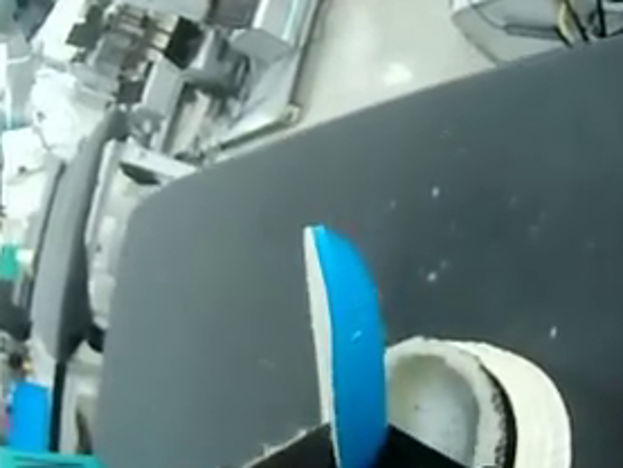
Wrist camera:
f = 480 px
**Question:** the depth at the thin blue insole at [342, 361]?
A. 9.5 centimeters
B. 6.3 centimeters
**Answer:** A.

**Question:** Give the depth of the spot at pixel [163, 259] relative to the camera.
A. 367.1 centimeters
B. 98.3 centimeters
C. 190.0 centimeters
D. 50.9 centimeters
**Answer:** D.

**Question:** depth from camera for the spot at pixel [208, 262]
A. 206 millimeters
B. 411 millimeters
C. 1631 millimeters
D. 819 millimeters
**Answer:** B.

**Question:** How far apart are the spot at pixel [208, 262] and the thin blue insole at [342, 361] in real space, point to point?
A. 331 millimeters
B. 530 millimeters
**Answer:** A.

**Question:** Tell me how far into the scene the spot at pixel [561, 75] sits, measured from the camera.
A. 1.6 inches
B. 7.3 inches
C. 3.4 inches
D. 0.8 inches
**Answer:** B.

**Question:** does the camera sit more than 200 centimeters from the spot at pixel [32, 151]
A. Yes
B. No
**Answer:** A.

